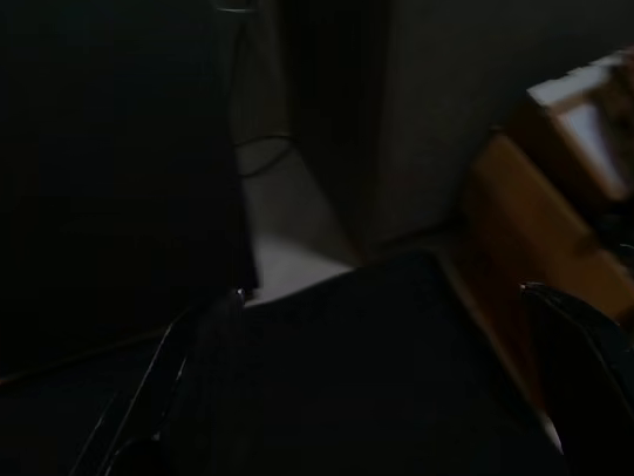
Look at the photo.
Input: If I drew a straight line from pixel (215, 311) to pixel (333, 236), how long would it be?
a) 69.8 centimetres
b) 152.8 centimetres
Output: a
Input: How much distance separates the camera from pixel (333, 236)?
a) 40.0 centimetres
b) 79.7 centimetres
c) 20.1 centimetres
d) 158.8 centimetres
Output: b
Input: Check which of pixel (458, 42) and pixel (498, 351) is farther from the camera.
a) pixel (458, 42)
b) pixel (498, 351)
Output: b
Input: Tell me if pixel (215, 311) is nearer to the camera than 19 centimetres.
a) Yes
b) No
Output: a
